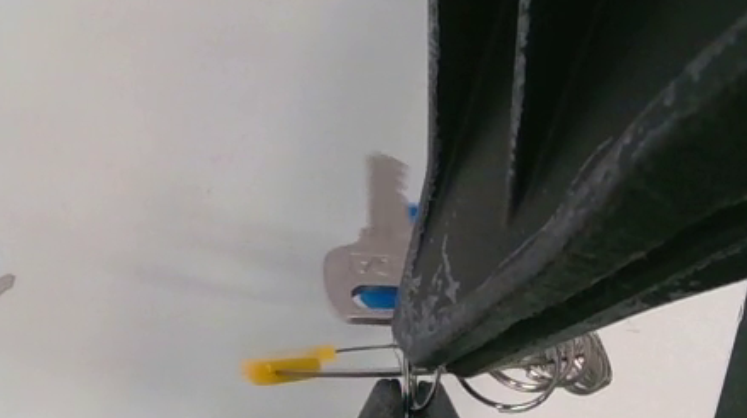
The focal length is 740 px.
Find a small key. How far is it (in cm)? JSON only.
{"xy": [363, 265], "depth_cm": 34.8}
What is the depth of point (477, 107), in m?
0.10
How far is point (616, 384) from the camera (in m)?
0.31
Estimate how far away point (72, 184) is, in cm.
39.6
